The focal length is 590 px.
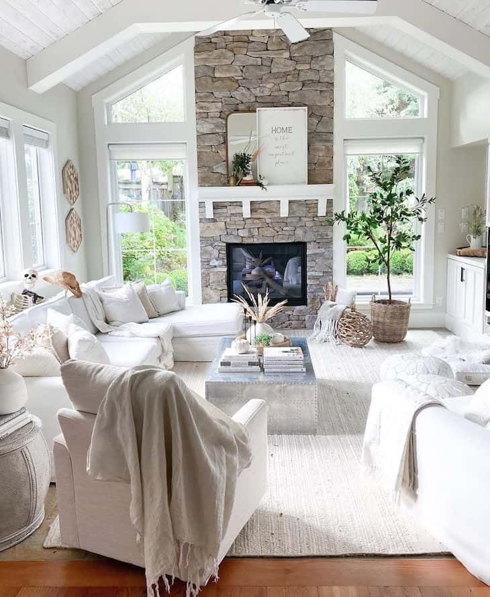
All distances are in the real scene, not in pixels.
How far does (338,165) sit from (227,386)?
12.6 feet

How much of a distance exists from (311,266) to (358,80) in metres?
2.20

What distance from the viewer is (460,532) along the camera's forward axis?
7.45ft

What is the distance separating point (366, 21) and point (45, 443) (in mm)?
4394

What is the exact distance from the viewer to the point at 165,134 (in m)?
6.73

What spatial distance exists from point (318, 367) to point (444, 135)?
3272mm

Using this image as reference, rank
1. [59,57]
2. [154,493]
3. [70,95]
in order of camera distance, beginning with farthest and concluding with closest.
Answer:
1. [70,95]
2. [59,57]
3. [154,493]

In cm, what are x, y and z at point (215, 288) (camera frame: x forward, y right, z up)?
(699, -35, 12)

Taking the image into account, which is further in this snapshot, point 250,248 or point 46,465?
point 250,248

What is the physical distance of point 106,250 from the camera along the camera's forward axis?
6.91 m

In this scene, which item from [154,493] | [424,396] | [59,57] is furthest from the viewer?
[59,57]

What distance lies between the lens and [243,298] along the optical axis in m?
7.06

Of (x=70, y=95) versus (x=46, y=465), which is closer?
(x=46, y=465)

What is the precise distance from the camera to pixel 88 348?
3.61m

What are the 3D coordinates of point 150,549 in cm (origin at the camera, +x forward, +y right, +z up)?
(205, -33, -87)

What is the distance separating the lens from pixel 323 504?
2908 mm

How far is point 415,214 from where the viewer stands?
617 cm

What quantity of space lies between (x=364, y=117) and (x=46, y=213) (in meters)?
3.70

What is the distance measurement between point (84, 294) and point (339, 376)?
91.5 inches

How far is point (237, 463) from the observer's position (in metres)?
2.25

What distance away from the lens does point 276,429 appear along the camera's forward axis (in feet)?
12.6

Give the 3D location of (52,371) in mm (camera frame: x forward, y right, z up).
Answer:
(3338, -1091, -417)
